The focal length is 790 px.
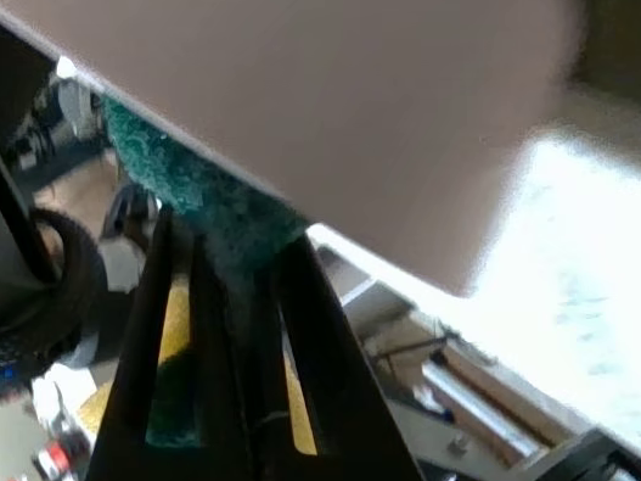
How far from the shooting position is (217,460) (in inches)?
3.18

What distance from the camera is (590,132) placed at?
0.21m

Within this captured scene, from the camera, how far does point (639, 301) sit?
0.22 meters

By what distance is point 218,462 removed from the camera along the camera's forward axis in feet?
0.27

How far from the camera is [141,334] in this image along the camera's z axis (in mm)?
96

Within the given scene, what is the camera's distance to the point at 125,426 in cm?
8.4

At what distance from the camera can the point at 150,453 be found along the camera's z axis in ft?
0.27

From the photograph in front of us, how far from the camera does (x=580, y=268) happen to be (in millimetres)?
231

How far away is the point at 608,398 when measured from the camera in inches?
9.89
